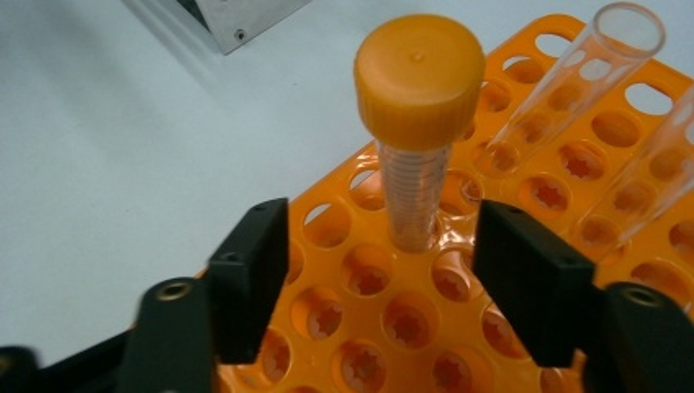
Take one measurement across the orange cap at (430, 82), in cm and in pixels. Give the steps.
Physical size: about 1.9 cm
Edge pixels: (356, 82), (480, 82)
Size in pixels = 480 - 356 = 124 px
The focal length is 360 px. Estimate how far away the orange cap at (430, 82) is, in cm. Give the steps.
Depth = focal length * physical size / size in pixels = 360 * 1.9 / 124 = 5.5 cm
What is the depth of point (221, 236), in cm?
18.8
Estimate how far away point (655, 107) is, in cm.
19.7
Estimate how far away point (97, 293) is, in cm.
18.1
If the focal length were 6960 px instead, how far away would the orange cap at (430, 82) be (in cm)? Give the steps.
Depth = focal length * physical size / size in pixels = 6960 * 1.9 / 124 = 106.6 cm
